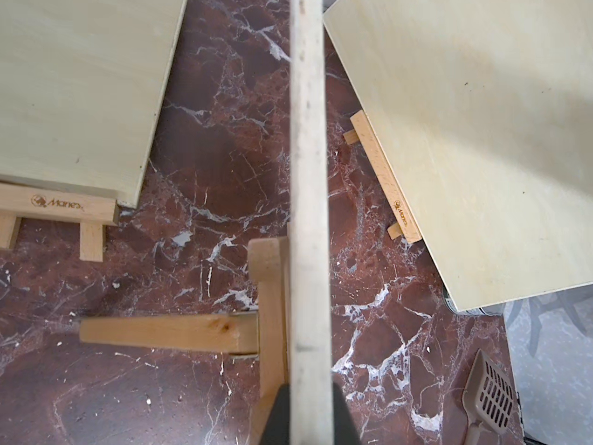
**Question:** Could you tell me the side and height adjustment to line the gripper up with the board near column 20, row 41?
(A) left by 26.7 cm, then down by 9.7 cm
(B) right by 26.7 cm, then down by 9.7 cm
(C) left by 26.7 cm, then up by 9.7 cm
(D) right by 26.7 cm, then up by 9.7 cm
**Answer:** (C) left by 26.7 cm, then up by 9.7 cm

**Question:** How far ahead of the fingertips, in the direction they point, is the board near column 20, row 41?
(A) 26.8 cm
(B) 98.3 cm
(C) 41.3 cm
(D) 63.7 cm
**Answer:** (A) 26.8 cm

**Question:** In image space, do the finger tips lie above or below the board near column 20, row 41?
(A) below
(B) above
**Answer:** (A) below

